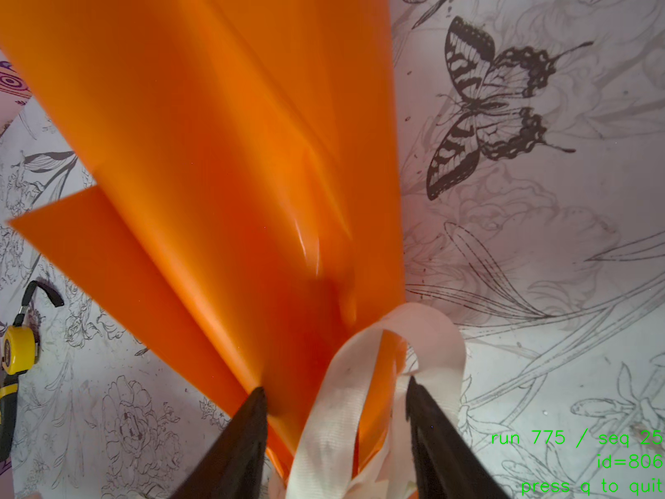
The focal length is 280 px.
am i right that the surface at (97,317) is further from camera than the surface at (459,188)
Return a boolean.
true
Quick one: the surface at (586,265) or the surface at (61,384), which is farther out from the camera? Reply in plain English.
That would be the surface at (61,384).
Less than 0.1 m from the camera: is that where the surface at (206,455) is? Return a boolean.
true
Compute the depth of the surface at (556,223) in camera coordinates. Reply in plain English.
Roughly 0.131 m.
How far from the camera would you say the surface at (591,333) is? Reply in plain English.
0.126 m.
